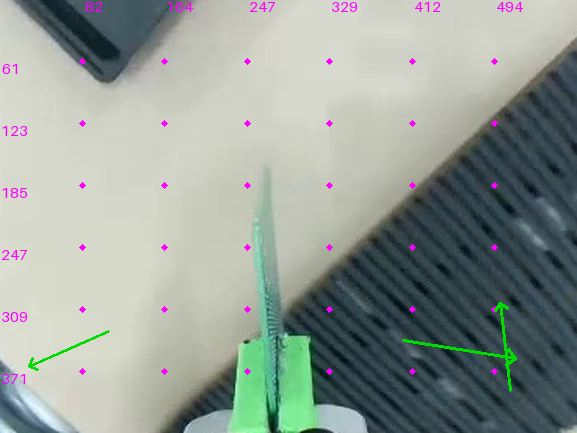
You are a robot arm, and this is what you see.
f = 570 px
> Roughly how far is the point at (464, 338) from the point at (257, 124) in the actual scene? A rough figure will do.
0.16 m
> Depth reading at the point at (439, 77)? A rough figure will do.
0.29 m
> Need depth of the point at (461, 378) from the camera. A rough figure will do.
0.31 m
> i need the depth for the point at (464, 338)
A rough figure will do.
0.30 m
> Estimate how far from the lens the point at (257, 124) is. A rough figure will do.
0.31 m
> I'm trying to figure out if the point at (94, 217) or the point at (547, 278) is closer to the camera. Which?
the point at (547, 278)
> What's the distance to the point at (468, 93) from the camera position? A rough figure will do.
0.29 m
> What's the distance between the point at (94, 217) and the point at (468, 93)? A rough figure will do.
0.23 m
